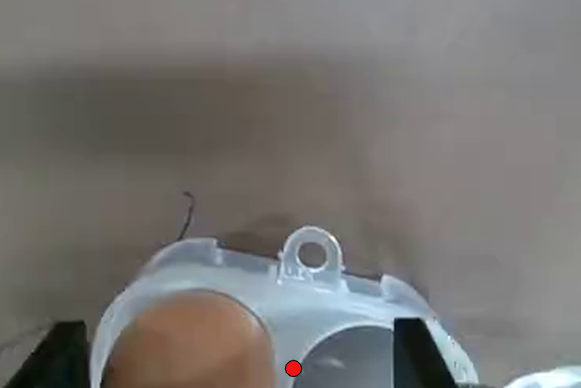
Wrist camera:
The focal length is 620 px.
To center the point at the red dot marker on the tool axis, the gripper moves 1.2 centimeters right and 1.1 centimeters down.
